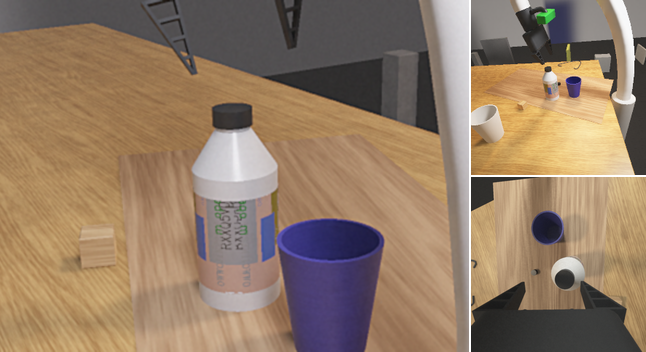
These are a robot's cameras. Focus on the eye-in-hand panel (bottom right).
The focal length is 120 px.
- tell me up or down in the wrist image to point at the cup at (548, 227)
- The gripper should go up.
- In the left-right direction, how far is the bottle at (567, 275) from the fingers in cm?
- Close to 2.0 cm right.
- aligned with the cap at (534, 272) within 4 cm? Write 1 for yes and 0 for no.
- 0
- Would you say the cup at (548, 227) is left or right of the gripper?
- Easy: left.
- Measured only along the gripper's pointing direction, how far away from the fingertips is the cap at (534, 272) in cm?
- Estimated 17.8 cm.
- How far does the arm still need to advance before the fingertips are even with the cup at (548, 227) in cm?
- Looks like 19.9 cm.
